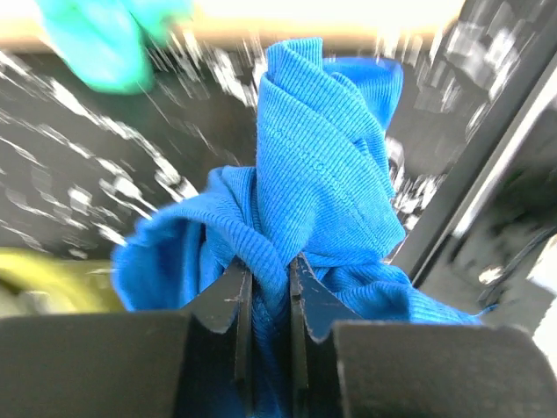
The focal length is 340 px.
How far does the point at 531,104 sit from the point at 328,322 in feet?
1.32

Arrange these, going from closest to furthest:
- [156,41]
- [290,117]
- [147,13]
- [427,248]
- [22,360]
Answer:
[22,360], [290,117], [147,13], [156,41], [427,248]

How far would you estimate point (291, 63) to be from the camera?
146 millimetres

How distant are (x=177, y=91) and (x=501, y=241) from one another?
359 millimetres

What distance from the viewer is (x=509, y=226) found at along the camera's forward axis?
333 mm

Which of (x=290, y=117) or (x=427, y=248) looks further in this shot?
(x=427, y=248)

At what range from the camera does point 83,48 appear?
32.4 centimetres

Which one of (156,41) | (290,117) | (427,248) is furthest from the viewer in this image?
(427,248)

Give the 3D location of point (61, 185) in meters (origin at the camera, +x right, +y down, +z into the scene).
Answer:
(-0.220, -0.024, 0.346)

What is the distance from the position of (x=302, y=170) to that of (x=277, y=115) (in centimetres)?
2.6

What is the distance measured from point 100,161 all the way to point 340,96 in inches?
11.35

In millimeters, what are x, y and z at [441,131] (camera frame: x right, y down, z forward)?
(168, -80, 352)

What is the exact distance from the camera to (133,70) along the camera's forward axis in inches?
12.94

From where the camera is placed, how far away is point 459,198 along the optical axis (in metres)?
0.35

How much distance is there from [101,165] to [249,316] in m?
0.32

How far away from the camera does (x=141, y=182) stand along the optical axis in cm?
34.6

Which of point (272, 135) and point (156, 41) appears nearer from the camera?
point (272, 135)

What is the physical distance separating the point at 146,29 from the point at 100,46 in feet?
0.17

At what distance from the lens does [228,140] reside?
0.35 m

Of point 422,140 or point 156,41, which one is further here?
point 422,140

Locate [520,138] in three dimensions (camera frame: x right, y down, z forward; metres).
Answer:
(0.249, -0.073, 0.349)

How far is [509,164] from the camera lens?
345mm

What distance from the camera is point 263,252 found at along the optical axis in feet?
0.40
